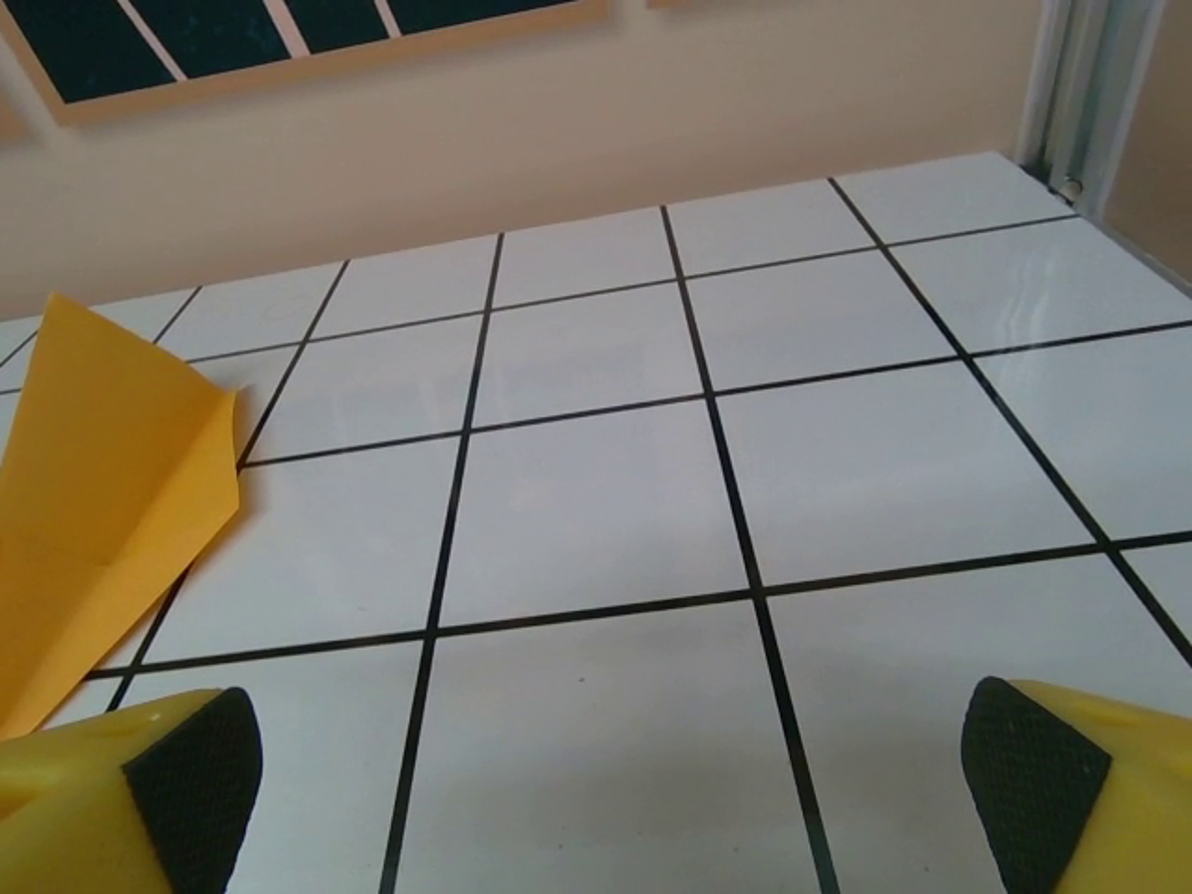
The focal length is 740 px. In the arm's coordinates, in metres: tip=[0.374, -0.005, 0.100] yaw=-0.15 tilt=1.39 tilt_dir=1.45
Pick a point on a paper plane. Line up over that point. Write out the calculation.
Paper plane: at (103, 503)
Going straight down, the gripper lands: below the image
Error right in the image: about -0.204 m
Error up in the image: about 0.157 m
Image right, in the arm's axes = (cos(yaw), sin(yaw)) = (cos(-0.15), sin(-0.15)) = (0.989, -0.149)
Image up, in the arm's axes = (-sin(yaw), cos(yaw)) = (0.149, 0.989)
Move = error right * image right + error up * image up = -0.204 * (0.989, -0.149) + 0.157 * (0.149, 0.989) = (-0.178, 0.186) m
Target = tip + move = (0.374, -0.005) + (-0.178, 0.186) = (0.196, 0.181) m
Distance to move = sqrt((-0.178)^2 + 0.186^2) = 0.257 m
Lined up before moving (within 0.02 m)? 0.257 >= 0.02, so no
